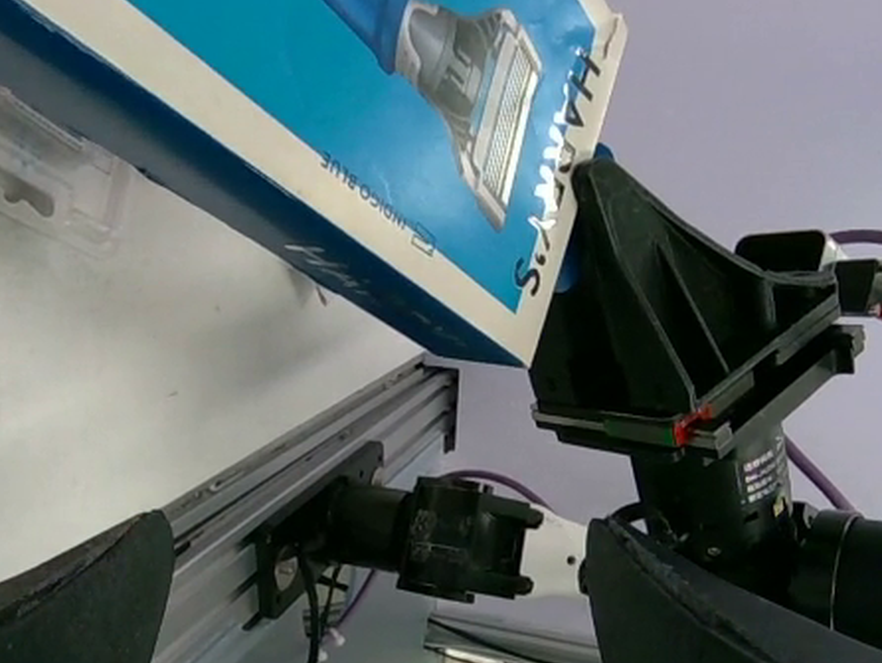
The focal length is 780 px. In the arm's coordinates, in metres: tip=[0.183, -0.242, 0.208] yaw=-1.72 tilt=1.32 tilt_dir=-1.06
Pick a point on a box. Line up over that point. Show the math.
Box: pixel (382, 111)
Going straight down, the gripper lands: left of the picture
Error right in the picture ≈ 0.034 m
Error up in the picture ≈ 0.080 m
Picture right, in the arm's axes = (cos(yaw), sin(yaw)) = (cos(-1.72), sin(-1.72)) = (-0.149, -0.989)
Picture up, in the arm's axes = (-sin(yaw), cos(yaw)) = (0.989, -0.149)
Move = error right × picture right + error up × picture up = 0.034 × (-0.149, -0.989) + 0.080 × (0.989, -0.149) = (0.074, -0.046) m
Goal = tip + move = (0.183, -0.242) + (0.074, -0.046) = (0.257, -0.288) m
Length of the move = √(0.074² + (-0.046)²) = 0.087 m
Lined up before moving (within 0.02 m)? 0.087 ≥ 0.02, so no
